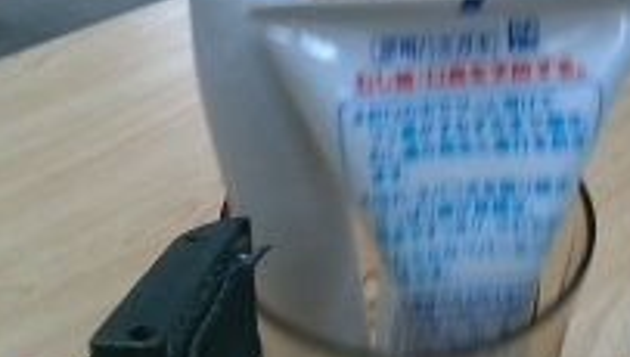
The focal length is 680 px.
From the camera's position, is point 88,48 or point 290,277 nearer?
point 290,277

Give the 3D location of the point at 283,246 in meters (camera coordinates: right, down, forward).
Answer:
(-0.007, 0.016, 0.158)

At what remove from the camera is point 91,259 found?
0.282 metres

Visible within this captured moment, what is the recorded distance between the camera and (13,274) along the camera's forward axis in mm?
279

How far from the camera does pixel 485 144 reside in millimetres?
125

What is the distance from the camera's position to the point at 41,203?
31.2 cm

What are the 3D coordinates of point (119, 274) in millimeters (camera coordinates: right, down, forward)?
(-77, 38, 273)

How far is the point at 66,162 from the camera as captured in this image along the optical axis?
333 mm

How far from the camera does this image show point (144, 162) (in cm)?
32.7

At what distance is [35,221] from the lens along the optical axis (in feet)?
0.995

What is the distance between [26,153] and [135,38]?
11.1cm

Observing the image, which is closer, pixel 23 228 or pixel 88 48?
pixel 23 228

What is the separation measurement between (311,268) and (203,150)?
0.594ft

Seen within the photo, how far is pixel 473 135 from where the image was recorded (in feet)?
0.411

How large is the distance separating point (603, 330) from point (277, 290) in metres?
0.131

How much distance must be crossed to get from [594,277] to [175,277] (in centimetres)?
20.4

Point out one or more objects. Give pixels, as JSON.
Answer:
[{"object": "white slender bottle", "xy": [256, 119]}]

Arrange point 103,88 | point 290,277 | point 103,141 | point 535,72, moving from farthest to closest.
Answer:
point 103,88, point 103,141, point 290,277, point 535,72
